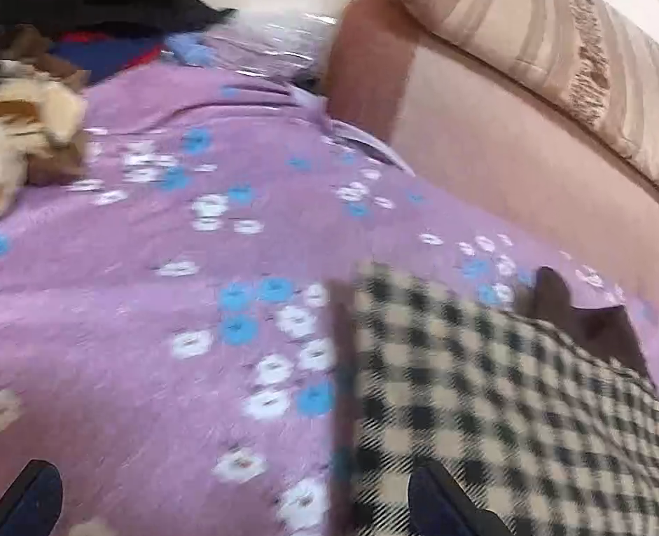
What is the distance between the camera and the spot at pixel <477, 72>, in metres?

0.492m

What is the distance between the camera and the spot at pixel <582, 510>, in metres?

0.184m

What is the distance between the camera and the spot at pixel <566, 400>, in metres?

0.269m

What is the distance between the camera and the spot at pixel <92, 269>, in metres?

0.234m

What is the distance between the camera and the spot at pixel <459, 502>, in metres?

0.087m

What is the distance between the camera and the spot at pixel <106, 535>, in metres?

0.131m

